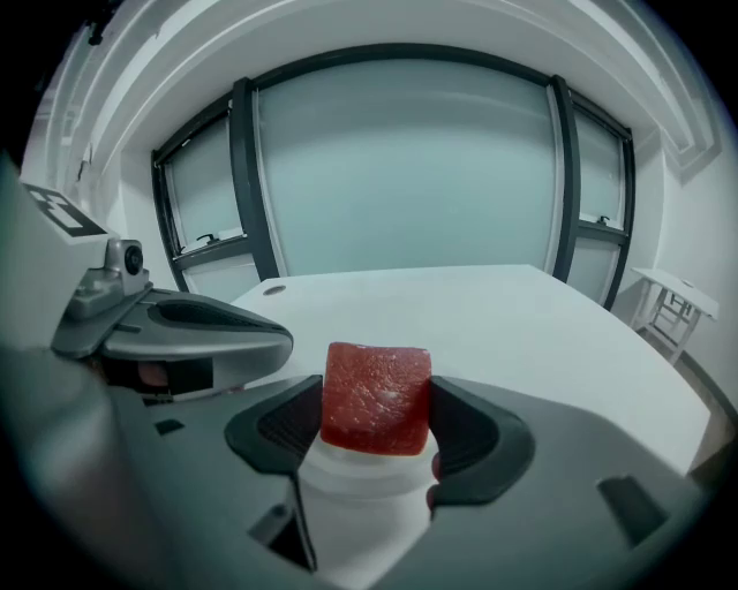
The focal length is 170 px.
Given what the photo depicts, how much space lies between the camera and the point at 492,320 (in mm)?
260

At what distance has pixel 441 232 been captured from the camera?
2.507 feet

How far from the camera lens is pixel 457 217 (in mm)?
727

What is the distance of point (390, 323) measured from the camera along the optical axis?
0.288 meters

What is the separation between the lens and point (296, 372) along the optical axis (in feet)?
0.671

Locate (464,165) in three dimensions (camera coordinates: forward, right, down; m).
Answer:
(0.619, 0.400, -0.569)

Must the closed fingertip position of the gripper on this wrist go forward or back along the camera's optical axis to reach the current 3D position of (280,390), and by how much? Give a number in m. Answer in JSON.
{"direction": "back", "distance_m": 0.037}

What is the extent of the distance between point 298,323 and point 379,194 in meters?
0.659

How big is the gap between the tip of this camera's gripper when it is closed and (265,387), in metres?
0.058

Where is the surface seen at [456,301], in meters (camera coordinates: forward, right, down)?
(0.325, 0.162, 0.014)

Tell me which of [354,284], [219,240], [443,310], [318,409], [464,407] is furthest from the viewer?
[219,240]

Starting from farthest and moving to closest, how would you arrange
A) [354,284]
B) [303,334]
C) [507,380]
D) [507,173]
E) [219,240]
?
[219,240] > [507,173] > [354,284] > [303,334] > [507,380]

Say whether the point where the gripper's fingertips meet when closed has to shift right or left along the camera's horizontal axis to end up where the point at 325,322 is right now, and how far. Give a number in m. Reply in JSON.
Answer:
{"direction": "left", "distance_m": 0.078}

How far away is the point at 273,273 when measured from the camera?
2.770 ft

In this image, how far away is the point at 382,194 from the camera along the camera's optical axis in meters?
0.707

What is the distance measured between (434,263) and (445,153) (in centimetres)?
51.0

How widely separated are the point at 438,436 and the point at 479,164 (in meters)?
0.955

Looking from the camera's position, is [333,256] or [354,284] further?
[333,256]

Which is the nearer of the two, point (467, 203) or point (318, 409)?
point (318, 409)

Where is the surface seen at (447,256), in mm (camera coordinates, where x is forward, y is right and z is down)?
(815, 367, -186)

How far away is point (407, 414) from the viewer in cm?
8.6

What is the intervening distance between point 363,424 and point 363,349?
0.142 feet

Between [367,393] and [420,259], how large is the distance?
31.80 inches

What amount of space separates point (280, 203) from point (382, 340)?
2.776ft

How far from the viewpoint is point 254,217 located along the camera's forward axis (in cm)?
68.4

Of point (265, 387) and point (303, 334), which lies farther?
point (303, 334)

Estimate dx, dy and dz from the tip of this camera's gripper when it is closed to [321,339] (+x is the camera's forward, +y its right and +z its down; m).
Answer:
(0.156, -0.075, 0.018)
